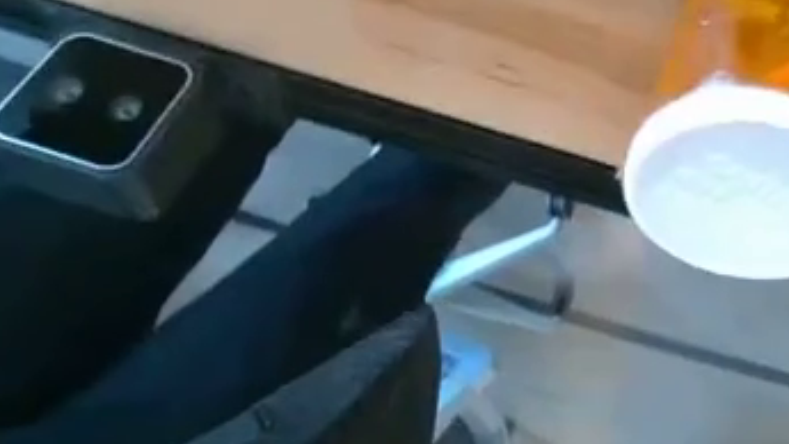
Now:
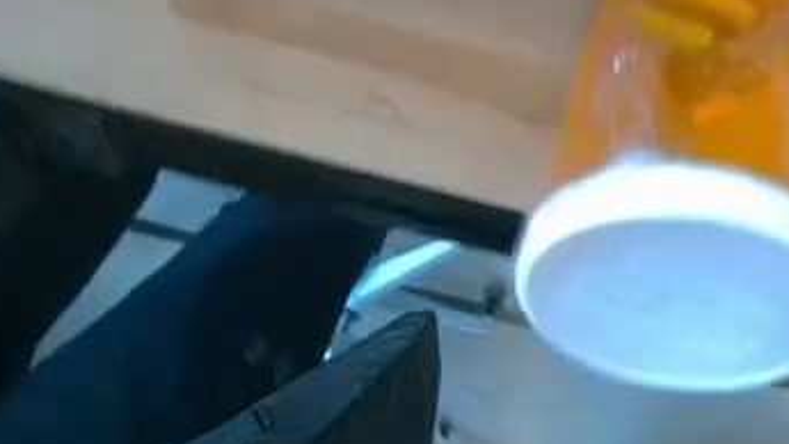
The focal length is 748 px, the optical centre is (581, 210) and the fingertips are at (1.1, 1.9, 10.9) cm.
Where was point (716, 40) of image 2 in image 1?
[783, 10]
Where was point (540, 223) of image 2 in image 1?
[643, 134]
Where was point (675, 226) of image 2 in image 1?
[744, 131]
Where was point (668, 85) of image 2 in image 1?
[742, 43]
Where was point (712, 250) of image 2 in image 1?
[772, 153]
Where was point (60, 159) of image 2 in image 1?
[242, 107]
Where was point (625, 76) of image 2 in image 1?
[710, 28]
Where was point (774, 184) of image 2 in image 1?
out of view
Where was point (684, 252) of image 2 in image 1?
[751, 152]
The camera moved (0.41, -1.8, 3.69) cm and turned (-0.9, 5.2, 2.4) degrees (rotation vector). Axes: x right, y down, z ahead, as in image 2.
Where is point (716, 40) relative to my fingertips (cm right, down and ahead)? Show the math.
Same point in image 1: (783, 10)
Lens distortion: small
Without the rotation = (783, 10) rotated by (0.9, -5.2, -2.4) degrees = (704, -5)
Shift in y = -5 - 40 = -45 px
Pixels from centre = -5 - 210 = -215 px
Depth = (focal length * move down - pixels from centre * move ahead) / shift = (748 * (-1.8) - (-215) * 3.69) / (-45) = (-1346.4 - (-793.35)) / (-45) = -553.05 / (-45) = 12.3 cm
Right of the camera = (x - centre x) * depth / focal length = (716 - 581) * 12.3 / 748 = 2.2 cm
Down from the camera = (y - centre y) * depth / focal length = (40 - 210) * 12.3 / 748 = -2.8 cm
Offset = (right, down, depth) - fingertips = (2.2, -2.8, 12.3) - (1.1, 1.9, 10.9) = (1.1, -4.7, 1.4) cm
Would the fingertips close on that exact spot? no
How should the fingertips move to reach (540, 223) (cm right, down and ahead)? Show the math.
Same point in image 1: (643, 134)
Lens distortion: small
Without the rotation = (643, 134) rotated by (0.9, -5.2, -2.4) degrees = (572, 121)
Shift in y = 121 - 223 = -102 px
Pixels from centre = 121 - 210 = -89 px
Depth = (focal length * move down - pixels from centre * move ahead) / shift = (748 * (-1.8) - (-89) * 3.69) / (-102) = (-1346.4 - (-328.41)) / (-102) = -1017.99 / (-102) = 10.0 cm
Right of the camera = (x - centre x) * depth / focal length = (540 - 581) * 10.0 / 748 = -0.5 cm
Down from the camera = (y - centre y) * depth / focal length = (223 - 210) * 10.0 / 748 = 0.2 cm
Offset = (right, down, depth) - fingertips = (-0.5, 0.2, 10.0) - (1.1, 1.9, 10.9) = (-1.6, -1.7, -0.9) cm
Would the fingertips close on that exact spot? no
